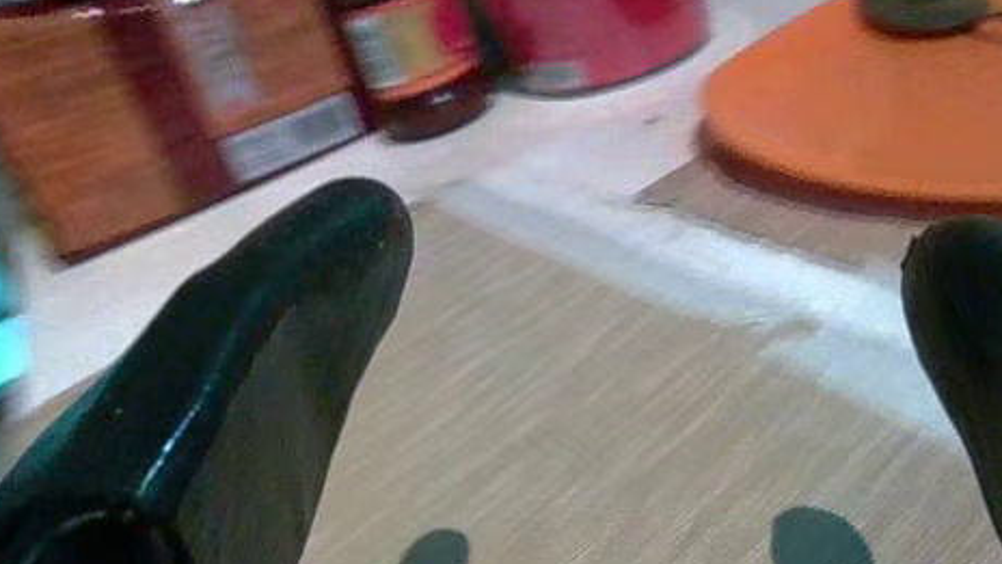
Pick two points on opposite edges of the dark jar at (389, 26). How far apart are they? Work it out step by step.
Physical size ≈ 6.0 cm
Edges: (344, 43), (463, 0)
Size in pixels = √((463 - 344)² + (43 - 0)²) = 127 px
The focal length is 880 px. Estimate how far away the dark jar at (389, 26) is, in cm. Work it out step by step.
Depth = focal length · physical size / size in pixels = 880 · 6.0 / 127 = 41.6 cm
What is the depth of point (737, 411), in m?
0.19
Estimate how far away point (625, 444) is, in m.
0.19
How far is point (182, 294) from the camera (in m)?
0.07
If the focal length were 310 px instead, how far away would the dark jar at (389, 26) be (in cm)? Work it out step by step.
Depth = focal length · physical size / size in pixels = 310 · 6.0 / 127 = 14.6 cm
